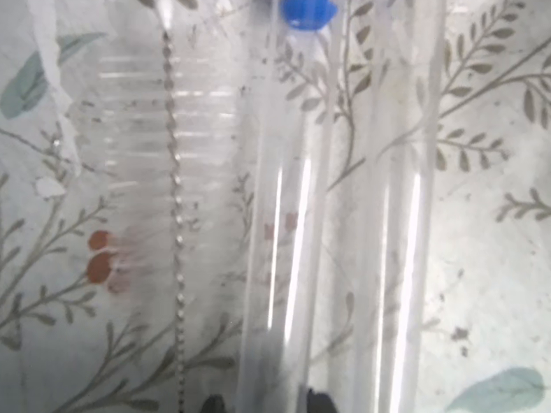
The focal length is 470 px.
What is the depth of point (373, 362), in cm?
10.7
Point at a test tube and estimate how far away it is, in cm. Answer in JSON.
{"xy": [298, 61], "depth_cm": 10.0}
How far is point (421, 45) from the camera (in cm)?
10.8
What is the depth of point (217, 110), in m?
0.102
